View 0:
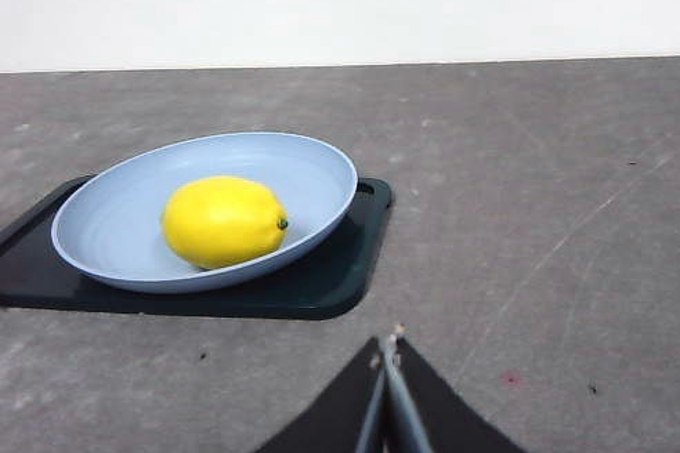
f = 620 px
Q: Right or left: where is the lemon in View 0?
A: left
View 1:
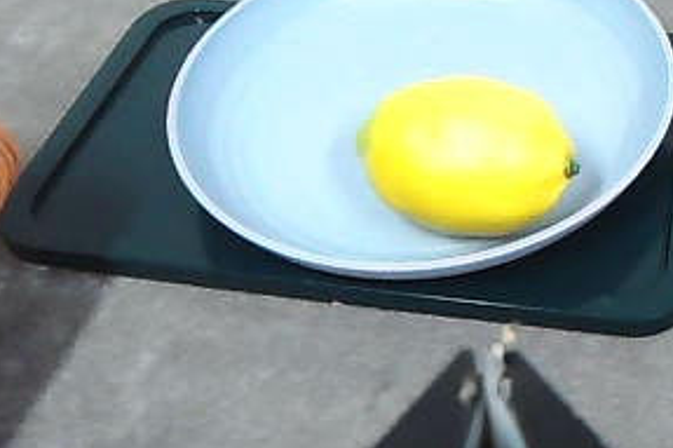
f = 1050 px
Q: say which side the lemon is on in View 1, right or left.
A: right
